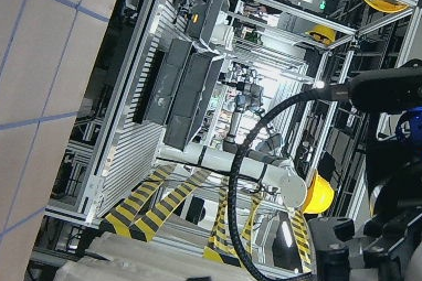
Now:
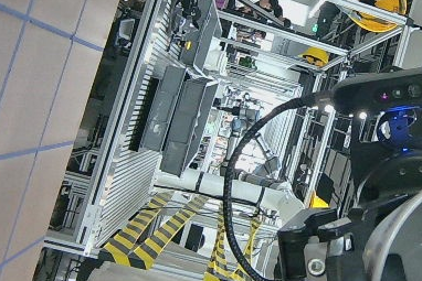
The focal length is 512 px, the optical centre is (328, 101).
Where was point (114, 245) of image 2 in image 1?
[115, 216]
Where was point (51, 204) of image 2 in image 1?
[53, 174]
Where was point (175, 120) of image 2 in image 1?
[179, 94]
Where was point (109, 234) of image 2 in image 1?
[111, 204]
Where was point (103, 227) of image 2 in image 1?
[105, 198]
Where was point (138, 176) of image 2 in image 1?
[141, 148]
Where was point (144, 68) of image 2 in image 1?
[149, 40]
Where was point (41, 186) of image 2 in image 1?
[43, 157]
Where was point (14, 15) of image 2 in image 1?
out of view
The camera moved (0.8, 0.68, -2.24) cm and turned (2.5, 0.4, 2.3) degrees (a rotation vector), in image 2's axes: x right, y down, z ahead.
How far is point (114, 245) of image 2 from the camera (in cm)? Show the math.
Same point in image 1: (115, 216)
Lens distortion: small
Without the rotation = (115, 216) rotated by (-2.5, -0.4, -2.3) degrees = (114, 249)
Parallax in y = 249 - 245 = 4 px, too small to triangulate
Depth: about 193.1 cm
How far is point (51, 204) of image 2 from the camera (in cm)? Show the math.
Same point in image 1: (53, 174)
Lens distortion: small
Without the rotation = (53, 174) rotated by (-2.5, -0.4, -2.3) degrees = (50, 208)
Parallax in y = 208 - 204 = 4 px, too small to triangulate
Depth: about 123.0 cm
